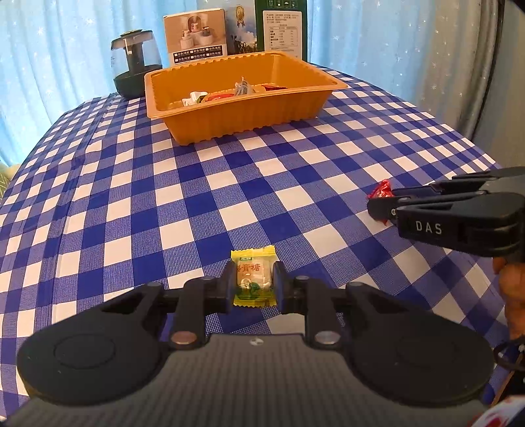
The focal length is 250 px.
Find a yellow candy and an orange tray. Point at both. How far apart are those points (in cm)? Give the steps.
Yellow candy: at (253, 279), depth ≈ 13.8 cm
Orange tray: at (244, 113), depth ≈ 30.0 cm
Difference across the image ≈ 16.3 cm
Depth difference = 30.0 - 13.8 = 16.2 cm
Total distance = √(difference across the image² + depth difference²) = √(16.3² + 16.2²) = 23.0 cm
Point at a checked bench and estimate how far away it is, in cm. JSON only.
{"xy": [131, 197], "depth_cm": 23.6}
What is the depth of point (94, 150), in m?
0.312
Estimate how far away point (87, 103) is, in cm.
54.2
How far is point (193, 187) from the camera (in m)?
0.245
